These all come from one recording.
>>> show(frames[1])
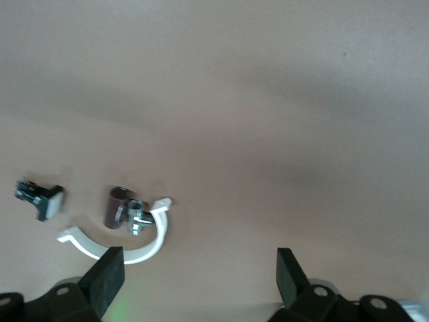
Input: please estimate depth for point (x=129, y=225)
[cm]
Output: 40.9
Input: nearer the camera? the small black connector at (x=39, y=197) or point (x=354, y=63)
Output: point (x=354, y=63)
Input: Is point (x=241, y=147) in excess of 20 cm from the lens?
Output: Yes
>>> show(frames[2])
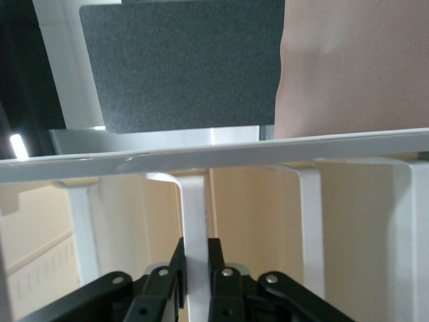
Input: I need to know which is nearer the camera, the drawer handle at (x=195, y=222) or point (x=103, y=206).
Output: drawer handle at (x=195, y=222)
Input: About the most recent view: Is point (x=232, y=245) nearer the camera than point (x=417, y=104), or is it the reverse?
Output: point (x=417, y=104)
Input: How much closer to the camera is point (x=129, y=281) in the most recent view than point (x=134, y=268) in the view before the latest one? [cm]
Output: 36.2
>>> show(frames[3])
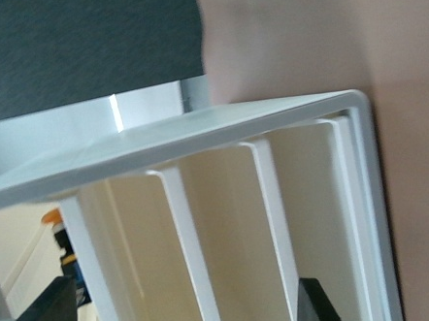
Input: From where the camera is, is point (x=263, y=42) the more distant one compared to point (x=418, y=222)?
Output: Yes
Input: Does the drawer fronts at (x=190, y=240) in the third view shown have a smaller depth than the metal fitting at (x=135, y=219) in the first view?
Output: Yes
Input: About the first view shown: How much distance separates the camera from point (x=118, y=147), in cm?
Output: 36.5
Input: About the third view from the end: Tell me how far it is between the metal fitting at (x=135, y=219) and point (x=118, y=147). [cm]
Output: 11.3
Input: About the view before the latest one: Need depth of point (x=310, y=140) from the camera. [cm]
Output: 14.1
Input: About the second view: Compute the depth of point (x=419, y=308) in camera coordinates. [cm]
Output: 16.2
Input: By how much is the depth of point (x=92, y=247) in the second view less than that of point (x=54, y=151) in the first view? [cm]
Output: 22.0
